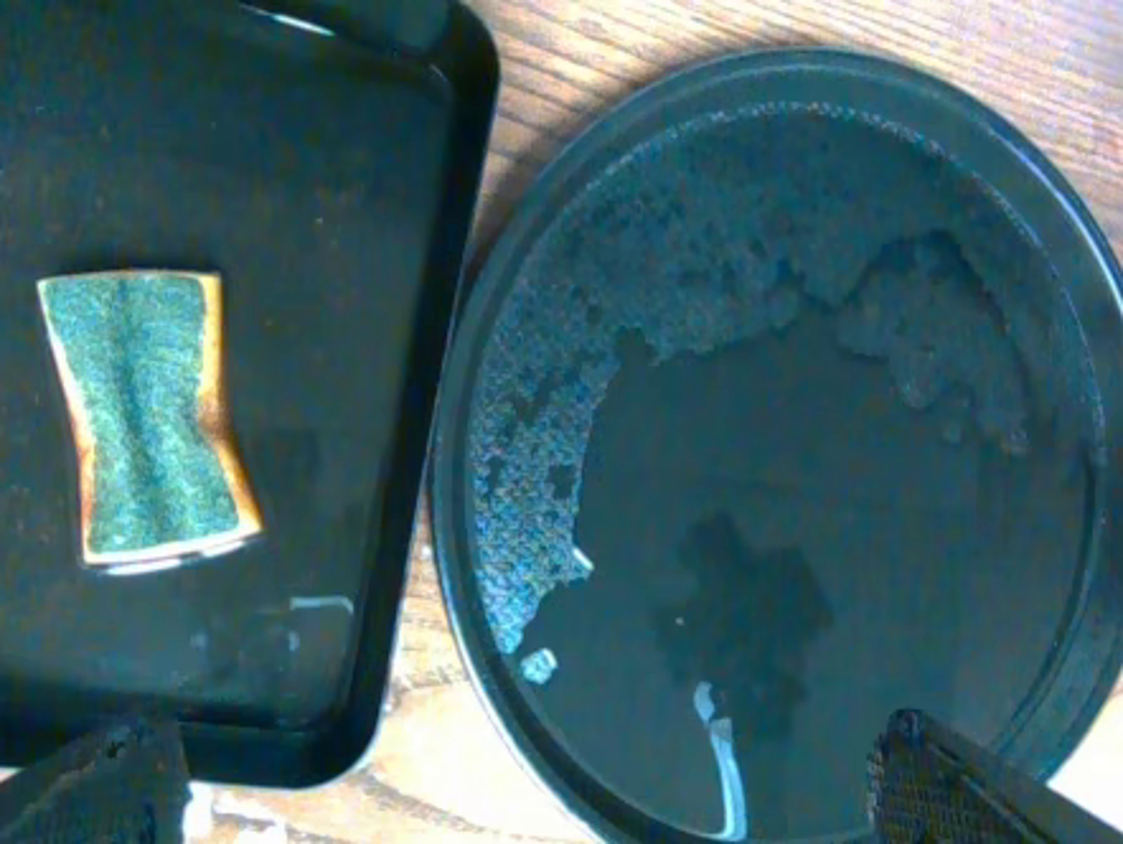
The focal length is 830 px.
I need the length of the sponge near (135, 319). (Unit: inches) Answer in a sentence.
The physical length of the sponge near (135, 319) comes to roughly 3.7 inches.
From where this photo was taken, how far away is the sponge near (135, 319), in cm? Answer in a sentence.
In this image, the depth of the sponge near (135, 319) is roughly 26.0 centimeters.
